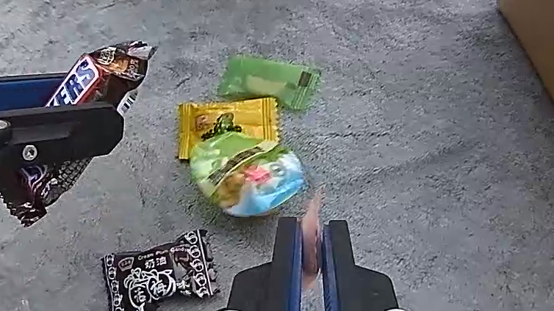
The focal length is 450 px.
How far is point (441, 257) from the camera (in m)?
0.17
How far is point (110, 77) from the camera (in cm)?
15.9
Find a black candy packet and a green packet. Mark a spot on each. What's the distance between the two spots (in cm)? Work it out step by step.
Black candy packet: pixel (160, 279), depth ≈ 16.6 cm
Green packet: pixel (270, 81), depth ≈ 21.8 cm
Difference in the image plane ≈ 9.2 cm
Depth difference = 21.8 - 16.6 = 5.2 cm
Total distance = sqrt(difference in the image plane^2 + depth difference^2) = sqrt(9.2^2 + 5.2^2) = 10.6 cm
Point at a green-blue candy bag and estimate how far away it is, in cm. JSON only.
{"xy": [248, 180], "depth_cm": 17.2}
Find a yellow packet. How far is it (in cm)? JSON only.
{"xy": [223, 122], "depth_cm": 20.1}
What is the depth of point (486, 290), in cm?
15.6
